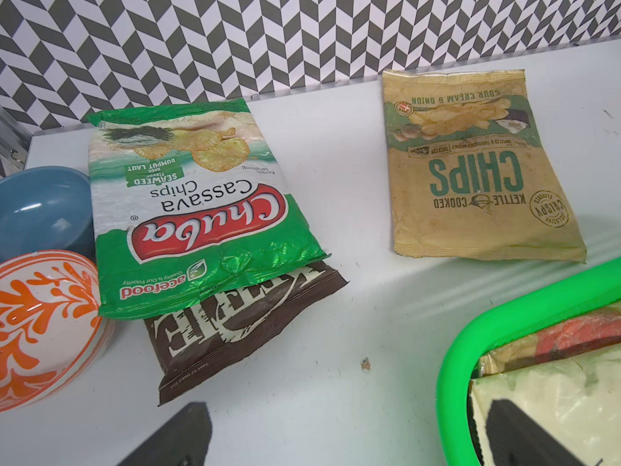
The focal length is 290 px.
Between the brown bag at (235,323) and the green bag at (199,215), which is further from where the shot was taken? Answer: green bag
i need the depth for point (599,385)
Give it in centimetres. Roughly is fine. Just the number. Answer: 17
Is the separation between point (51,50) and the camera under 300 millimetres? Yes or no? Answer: No.
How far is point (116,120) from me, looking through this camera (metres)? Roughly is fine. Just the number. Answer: 0.41
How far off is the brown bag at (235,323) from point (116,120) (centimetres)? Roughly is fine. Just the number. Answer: 32
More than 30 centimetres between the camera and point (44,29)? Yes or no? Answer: Yes.
